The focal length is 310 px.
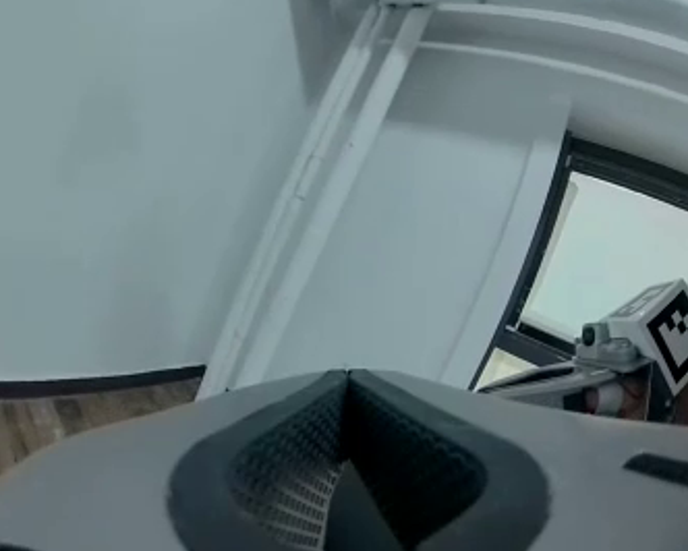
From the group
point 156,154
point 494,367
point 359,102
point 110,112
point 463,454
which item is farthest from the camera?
point 494,367

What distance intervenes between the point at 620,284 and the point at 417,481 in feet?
5.48

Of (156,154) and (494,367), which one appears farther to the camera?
(494,367)

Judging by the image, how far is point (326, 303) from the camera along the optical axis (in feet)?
4.31

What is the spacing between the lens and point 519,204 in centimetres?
98.9

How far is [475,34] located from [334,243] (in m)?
1.12

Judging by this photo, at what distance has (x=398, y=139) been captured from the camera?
1200mm

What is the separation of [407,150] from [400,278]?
522mm

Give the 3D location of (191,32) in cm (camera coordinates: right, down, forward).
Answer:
(-55.5, -85.1, 83.9)

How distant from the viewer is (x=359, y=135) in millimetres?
1048

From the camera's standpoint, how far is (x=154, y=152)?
0.97 metres

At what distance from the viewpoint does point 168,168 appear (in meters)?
1.04

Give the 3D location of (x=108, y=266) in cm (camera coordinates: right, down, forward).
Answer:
(-87.5, -0.7, 101.1)

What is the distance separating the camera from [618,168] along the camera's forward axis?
1.02 m

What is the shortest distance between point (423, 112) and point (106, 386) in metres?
1.81

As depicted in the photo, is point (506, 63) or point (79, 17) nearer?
point (79, 17)

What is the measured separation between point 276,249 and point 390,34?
101.7 centimetres

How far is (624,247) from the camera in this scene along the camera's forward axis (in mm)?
1163

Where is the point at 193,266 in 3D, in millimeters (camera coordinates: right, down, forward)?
(-678, -28, 1338)

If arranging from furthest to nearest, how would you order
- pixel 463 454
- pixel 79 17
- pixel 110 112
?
pixel 110 112 → pixel 79 17 → pixel 463 454

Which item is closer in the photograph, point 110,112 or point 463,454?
point 463,454

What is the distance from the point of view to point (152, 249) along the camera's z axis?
113.8 centimetres

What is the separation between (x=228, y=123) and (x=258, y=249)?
0.55 m
